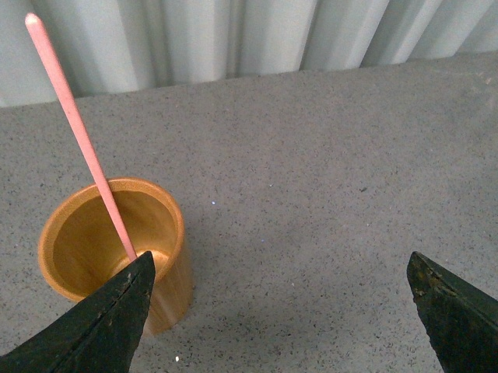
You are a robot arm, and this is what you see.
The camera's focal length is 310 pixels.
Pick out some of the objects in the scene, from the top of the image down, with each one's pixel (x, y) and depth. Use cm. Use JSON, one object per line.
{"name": "pink straw", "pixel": [35, 26], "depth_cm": 14.9}
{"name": "orange plastic cup", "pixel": [80, 248], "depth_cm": 20.7}

